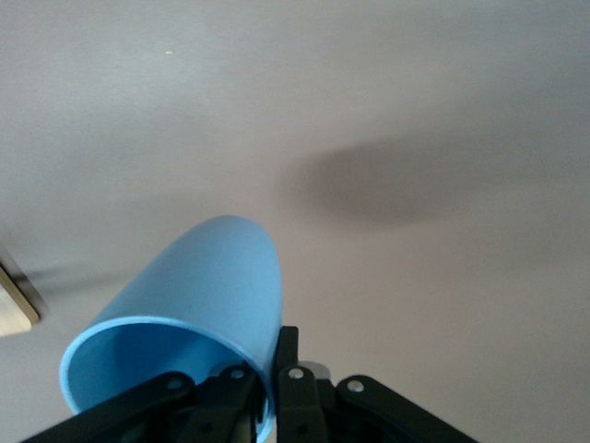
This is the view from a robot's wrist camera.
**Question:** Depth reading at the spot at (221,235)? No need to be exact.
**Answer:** 161 millimeters.

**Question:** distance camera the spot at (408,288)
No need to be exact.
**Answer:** 364 millimeters.

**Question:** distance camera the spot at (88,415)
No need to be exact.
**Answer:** 95 millimeters.

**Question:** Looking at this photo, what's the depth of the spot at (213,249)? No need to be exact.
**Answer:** 146 millimeters.

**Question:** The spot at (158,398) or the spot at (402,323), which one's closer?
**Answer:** The spot at (158,398).

